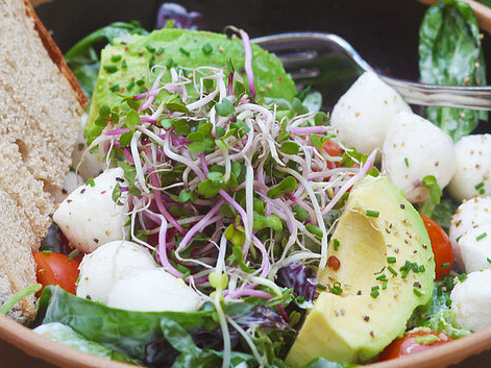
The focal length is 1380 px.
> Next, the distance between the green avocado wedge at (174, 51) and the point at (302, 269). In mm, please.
86 millimeters
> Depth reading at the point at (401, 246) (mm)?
390 millimeters
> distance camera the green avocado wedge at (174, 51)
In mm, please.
435 millimeters
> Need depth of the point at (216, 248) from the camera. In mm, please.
399 millimeters
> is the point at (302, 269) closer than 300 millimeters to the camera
no
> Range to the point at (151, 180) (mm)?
404 millimeters
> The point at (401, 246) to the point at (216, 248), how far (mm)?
54 millimeters
